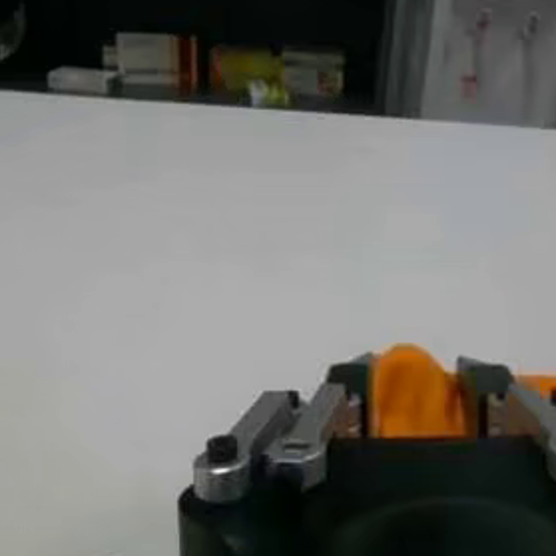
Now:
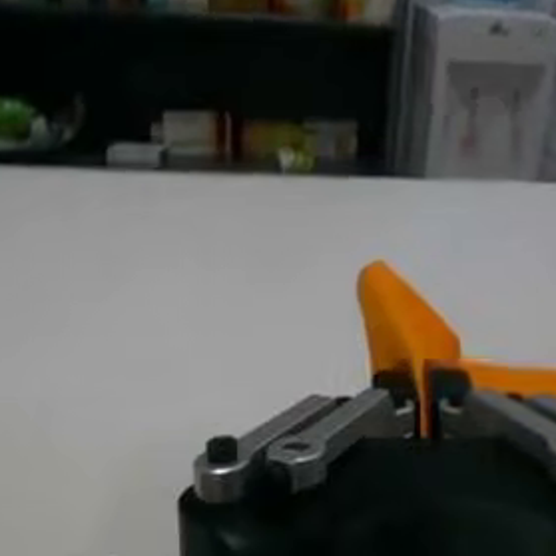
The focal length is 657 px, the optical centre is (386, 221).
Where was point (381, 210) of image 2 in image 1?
[324, 159]
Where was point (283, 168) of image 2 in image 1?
[255, 104]
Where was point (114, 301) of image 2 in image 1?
out of view
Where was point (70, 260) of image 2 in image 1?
out of view
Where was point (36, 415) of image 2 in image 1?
out of view
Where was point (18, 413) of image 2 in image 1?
out of view
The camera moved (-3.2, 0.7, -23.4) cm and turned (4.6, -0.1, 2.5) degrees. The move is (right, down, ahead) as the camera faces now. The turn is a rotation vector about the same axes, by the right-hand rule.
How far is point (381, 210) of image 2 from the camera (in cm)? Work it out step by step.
Match in image 1: (324, 159)
Lens distortion: small
Without the rotation = (324, 159) rotated by (-4.6, 0.1, -2.5) degrees = (324, 215)
Parallax in x = 324 - 381 = -57 px
Pixels from centre = 324 - 386 = -62 px
Depth = (focal length * move right - pixels from centre * move ahead) / parallax = (657 * (-3.2) - (-62) * (-23.4)) / (-57) = (-2102.4 - 1450.8) / (-57) = -3553.2 / (-57) = 62.3 cm
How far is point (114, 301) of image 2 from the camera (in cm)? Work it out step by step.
Match in image 1: out of view, so can't triangulate
Depth ~ 45.0 cm
